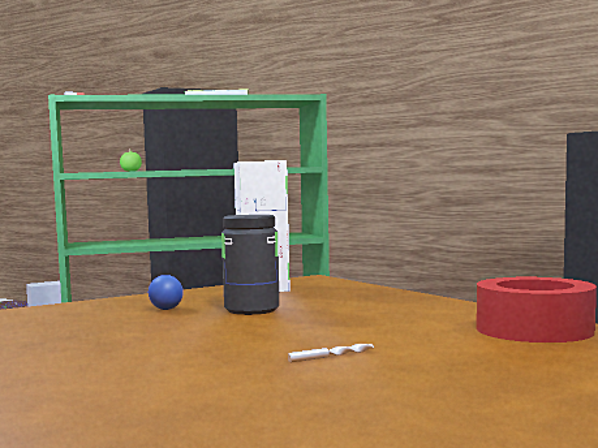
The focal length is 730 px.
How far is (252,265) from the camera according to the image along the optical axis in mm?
871

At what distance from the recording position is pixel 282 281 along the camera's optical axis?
1.052 metres

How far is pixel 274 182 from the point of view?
104.1 cm

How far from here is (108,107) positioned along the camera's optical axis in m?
2.101

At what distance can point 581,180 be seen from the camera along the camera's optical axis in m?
2.475

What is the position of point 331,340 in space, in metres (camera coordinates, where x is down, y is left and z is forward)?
(0.118, -0.033, 0.733)

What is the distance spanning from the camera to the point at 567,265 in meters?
2.533

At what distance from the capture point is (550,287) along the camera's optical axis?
790 millimetres

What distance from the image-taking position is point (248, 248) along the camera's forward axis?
86.9 centimetres

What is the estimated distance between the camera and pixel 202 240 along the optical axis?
2.121m

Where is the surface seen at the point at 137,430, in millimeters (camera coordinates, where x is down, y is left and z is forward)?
(138, 108, 475)
